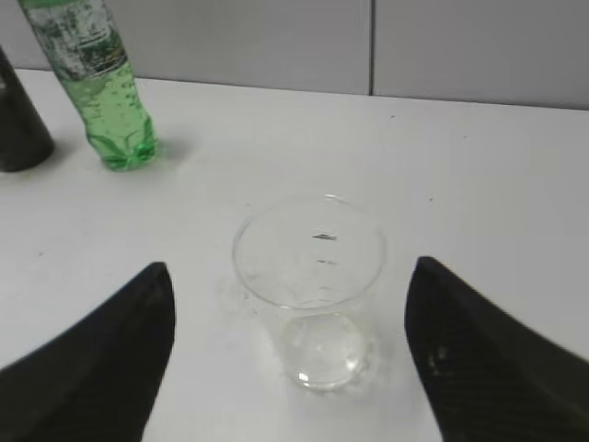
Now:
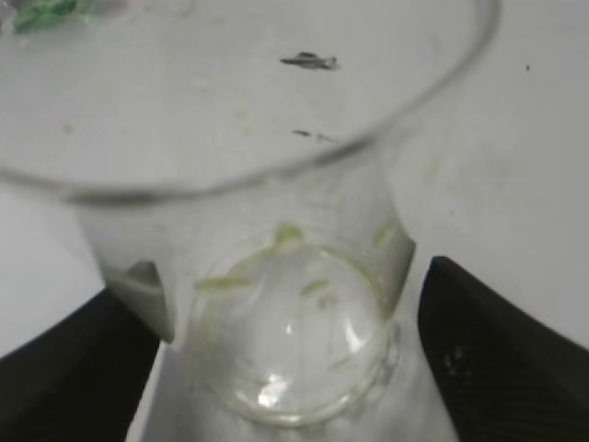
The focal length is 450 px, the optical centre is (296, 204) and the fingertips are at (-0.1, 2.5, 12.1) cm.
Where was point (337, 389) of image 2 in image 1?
[346, 372]
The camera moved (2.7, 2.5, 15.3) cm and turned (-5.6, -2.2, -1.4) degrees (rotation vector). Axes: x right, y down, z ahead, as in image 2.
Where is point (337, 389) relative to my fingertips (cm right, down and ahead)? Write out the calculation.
Same point in image 1: (346, 372)
Lens distortion: small
Corrected for the turn = (346, 372) rotated by (5.6, 2.2, 1.4) degrees = (358, 325)
Shift in y = 325 - 389 = -64 px
Pixels from centre = 325 - 204 = 121 px
Depth = (focal length · move down - pixels from centre · move ahead) / shift = (450 · 2.5 - 121 · 15.3) / (-64) = (1125 - 1851.3) / (-64) = -726.3 / (-64) = 11.3 cm
Right of the camera = (x - centre x) · depth / focal length = (337 - 296) · 11.3 / 450 = 1.0 cm
Down from the camera = (y - centre y) · depth / focal length = (389 - 204) · 11.3 / 450 = 4.6 cm
From the fingertips = (right, down, depth) - fingertips = (1.0, 4.6, 11.3) - (-0.1, 2.5, 12.1) = (1.1, 2.1, -0.8) cm
Is that point where the fingertips would close? maybe
